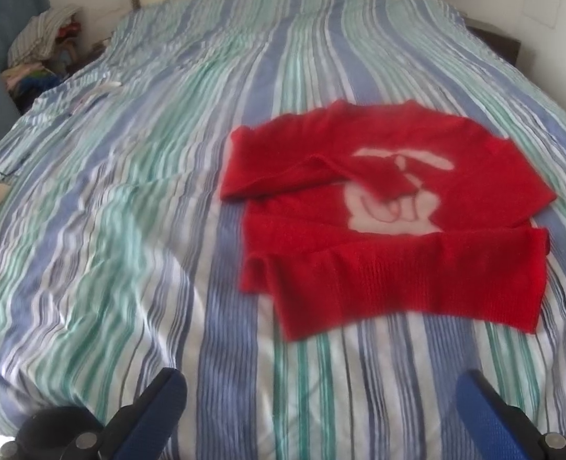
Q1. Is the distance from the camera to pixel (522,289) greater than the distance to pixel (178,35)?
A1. nope

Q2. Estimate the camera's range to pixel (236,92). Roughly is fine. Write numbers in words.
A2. twenty-five inches

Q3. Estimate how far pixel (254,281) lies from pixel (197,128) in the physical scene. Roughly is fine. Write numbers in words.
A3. fourteen inches

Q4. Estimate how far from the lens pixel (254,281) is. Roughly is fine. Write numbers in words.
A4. twelve inches

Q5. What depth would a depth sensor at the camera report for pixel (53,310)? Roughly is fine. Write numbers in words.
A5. thirteen inches

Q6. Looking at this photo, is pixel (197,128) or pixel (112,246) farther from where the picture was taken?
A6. pixel (197,128)

